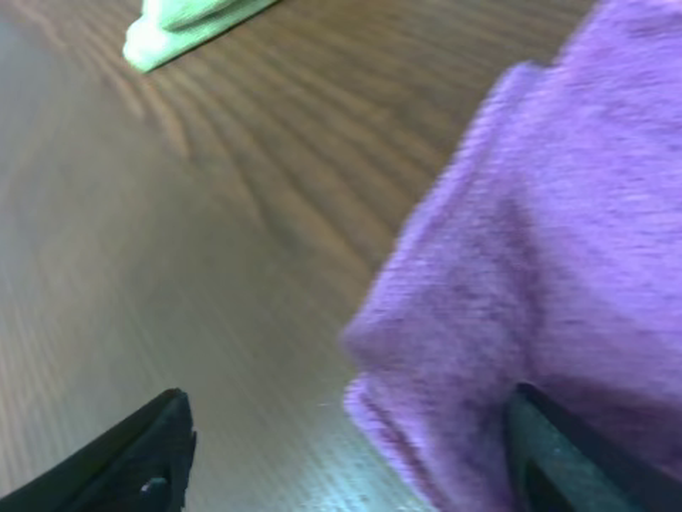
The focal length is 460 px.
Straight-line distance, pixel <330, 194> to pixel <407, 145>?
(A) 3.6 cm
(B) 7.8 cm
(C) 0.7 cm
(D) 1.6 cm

A

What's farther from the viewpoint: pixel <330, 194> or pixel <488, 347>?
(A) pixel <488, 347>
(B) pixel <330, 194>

B

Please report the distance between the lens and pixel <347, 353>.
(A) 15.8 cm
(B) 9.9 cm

A

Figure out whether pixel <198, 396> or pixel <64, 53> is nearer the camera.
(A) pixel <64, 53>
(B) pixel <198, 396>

B

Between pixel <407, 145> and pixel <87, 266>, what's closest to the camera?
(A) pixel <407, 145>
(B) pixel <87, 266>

A

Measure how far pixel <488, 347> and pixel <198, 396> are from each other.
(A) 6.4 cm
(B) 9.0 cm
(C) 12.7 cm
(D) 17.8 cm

C

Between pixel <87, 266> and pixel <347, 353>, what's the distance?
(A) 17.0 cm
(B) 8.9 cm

A

